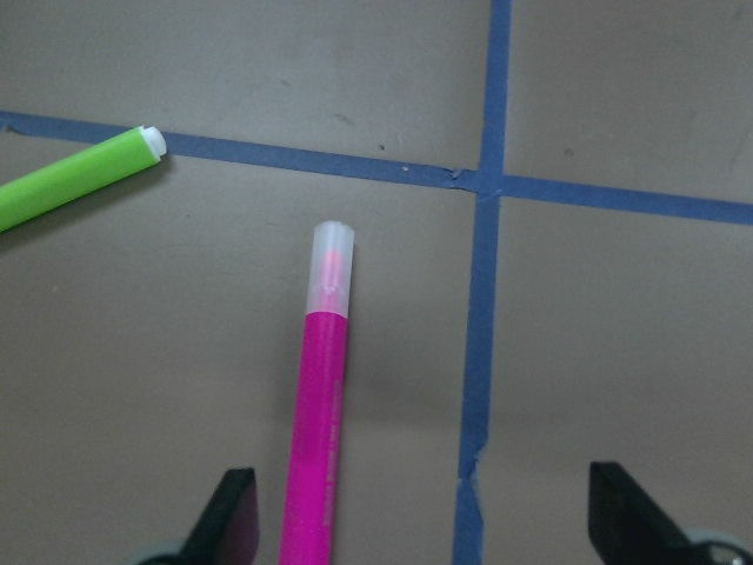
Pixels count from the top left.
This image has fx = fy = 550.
**Does the pen at (312, 471) lie closer than 7 centimeters to the tips of the claw?**
yes

